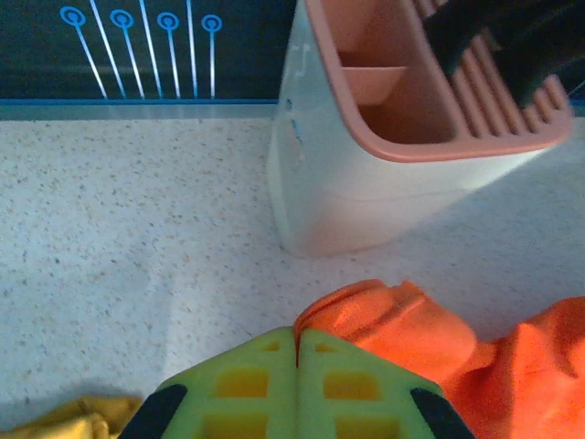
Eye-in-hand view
How far do you reckon the spot at (x=127, y=346) is from the spot at (x=279, y=45)?
[A] 0.07 m
[B] 0.14 m
[C] 0.03 m
[D] 0.30 m
D
In this picture, how far from the camera is the spot at (x=127, y=346)?
[A] 0.29 m
[B] 0.16 m
A
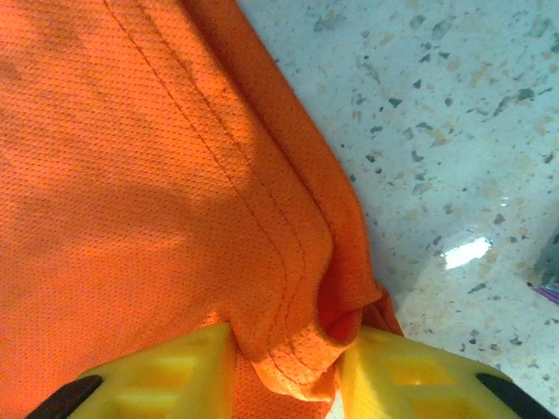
How far do you reckon the spot at (x=329, y=268) is from the spot at (x=367, y=266)? (Unit: m) No need to be exact.
0.01 m
In this picture, how far from the camera is the spot at (x=532, y=23)?
[A] 0.07 m
[B] 0.04 m
A
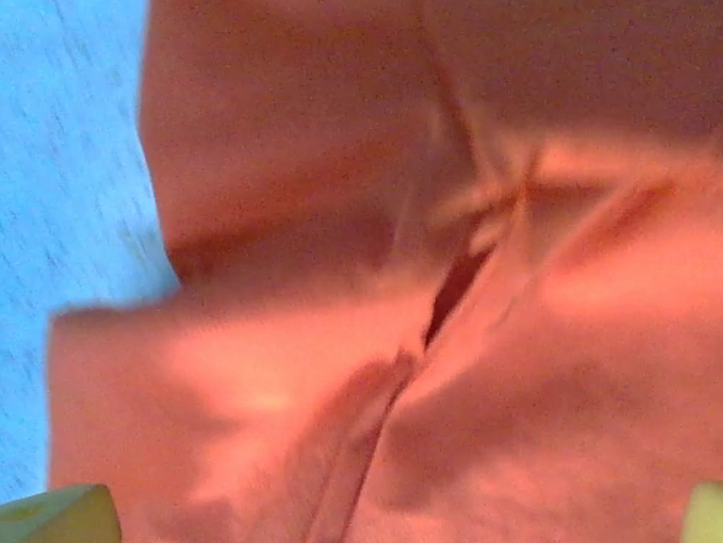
How far do you reckon the spot at (x=466, y=436) is from the spot at (x=619, y=173)?
[A] 0.08 m
[B] 0.17 m
A
In this picture, how far from the camera is the spot at (x=29, y=173)?
[A] 0.08 m
[B] 0.22 m
[C] 0.13 m
[D] 0.36 m
B
